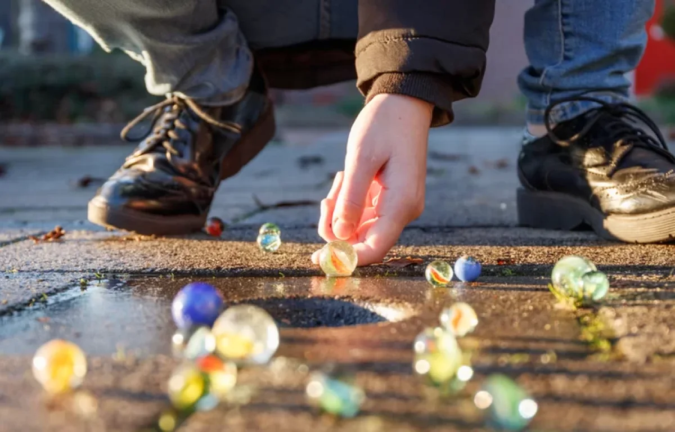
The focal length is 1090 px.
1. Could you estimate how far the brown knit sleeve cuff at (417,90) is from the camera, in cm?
~69.6 cm
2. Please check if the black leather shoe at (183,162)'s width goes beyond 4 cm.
yes
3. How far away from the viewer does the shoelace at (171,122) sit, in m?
~0.860 m
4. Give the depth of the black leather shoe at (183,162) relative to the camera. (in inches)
~33.3 in
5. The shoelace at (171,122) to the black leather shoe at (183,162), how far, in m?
~0.036 m
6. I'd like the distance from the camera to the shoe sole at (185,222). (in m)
~0.843 m
